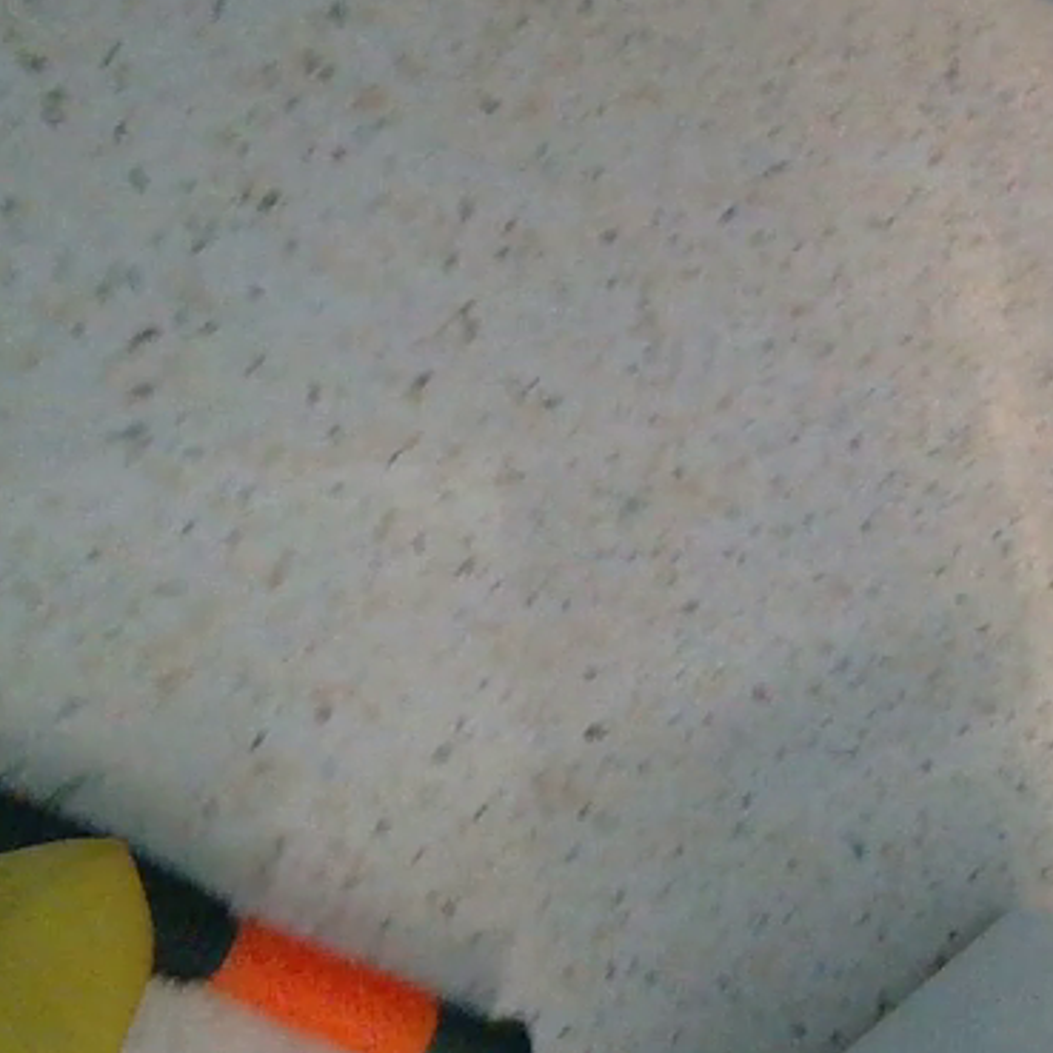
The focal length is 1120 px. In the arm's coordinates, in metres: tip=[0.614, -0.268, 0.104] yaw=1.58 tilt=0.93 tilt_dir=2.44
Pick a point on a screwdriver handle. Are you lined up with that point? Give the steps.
Screwdriver handle: pixel (195, 937)
Spot straight below the gripper: (301, 822)
Offset right in the picture ≈ -0.017 m
Offset up in the picture ≈ -0.013 m
Picture right, in the arm's axes = (cos(yaw), sin(yaw)) = (cos(1.58), sin(1.58)) = (-0.009, 1.000)
Picture up, in the arm's axes = (-sin(yaw), cos(yaw)) = (-1.000, -0.009)
Move = offset right · picture right + offset up · picture up = -0.017 · (-0.009, 1.000) + (-0.013) · (-1.000, -0.009) = (0.013, -0.017) m
Target = tip + move = (0.614, -0.268) + (0.013, -0.017) = (0.627, -0.285) m
Length of the move = √(0.013² + (-0.017)²) = 0.021 m
Lined up (within 0.02 m)? 0.021 ≥ 0.02, so no
